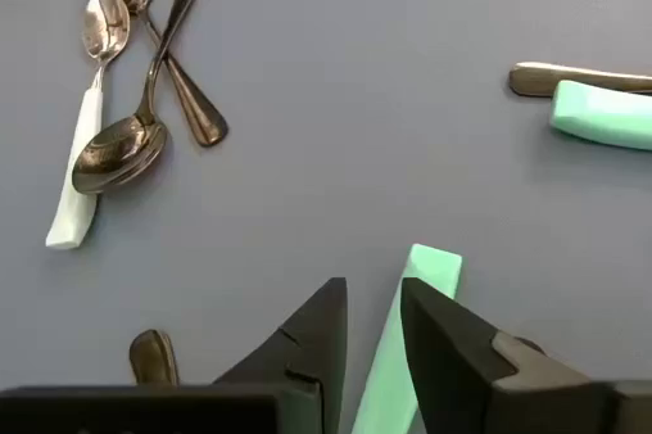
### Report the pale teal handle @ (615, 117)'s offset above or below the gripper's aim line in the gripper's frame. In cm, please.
4.1cm up

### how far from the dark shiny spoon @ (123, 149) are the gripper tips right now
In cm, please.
15.1cm

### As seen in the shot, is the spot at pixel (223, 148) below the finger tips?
no

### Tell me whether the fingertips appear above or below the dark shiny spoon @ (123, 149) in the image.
below

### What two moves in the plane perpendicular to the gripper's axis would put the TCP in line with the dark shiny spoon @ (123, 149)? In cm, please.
11.3cm left / 2.4cm up

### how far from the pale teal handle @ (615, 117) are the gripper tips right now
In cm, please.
11.8cm

